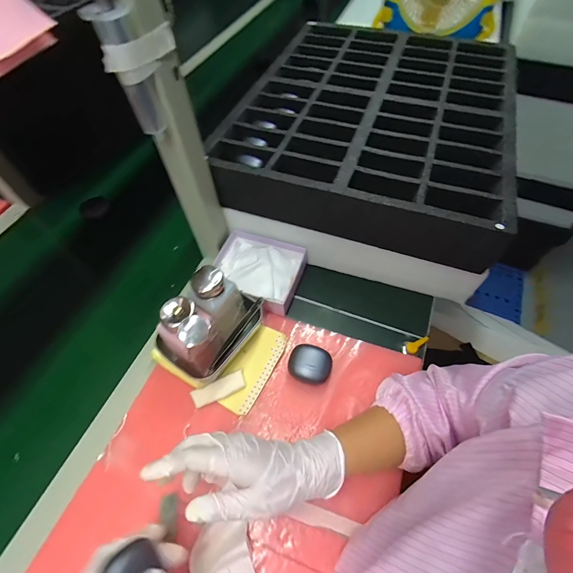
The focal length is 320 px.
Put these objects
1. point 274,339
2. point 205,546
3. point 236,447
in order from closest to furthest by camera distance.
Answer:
point 236,447
point 205,546
point 274,339

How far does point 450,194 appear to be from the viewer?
0.42 meters

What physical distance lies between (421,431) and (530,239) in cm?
127.4

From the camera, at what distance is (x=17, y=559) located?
37.9 cm

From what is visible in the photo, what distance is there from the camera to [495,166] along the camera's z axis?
1.464 ft

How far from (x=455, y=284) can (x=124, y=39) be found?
18.94 inches

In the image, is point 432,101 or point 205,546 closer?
point 205,546

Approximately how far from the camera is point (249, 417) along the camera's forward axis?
0.42 m

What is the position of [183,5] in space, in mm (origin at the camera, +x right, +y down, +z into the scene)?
(-500, -1362, 1572)

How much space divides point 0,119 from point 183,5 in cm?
139.7

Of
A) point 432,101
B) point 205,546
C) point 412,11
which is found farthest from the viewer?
point 412,11

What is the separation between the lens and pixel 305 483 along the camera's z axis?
0.29 m

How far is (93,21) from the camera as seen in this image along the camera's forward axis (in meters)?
0.26

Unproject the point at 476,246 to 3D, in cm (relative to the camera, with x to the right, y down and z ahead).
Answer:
(23.8, -4.9, 40.7)

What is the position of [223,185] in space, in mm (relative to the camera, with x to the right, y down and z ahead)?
(-94, -150, 481)

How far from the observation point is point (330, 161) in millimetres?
457

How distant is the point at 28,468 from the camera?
67.7 centimetres

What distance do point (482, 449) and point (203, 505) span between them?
22.3 centimetres

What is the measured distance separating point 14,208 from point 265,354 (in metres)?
0.62

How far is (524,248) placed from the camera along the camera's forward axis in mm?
1302

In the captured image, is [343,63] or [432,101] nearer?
[432,101]

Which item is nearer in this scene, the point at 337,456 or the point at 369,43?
the point at 337,456

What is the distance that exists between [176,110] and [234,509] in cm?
39.3
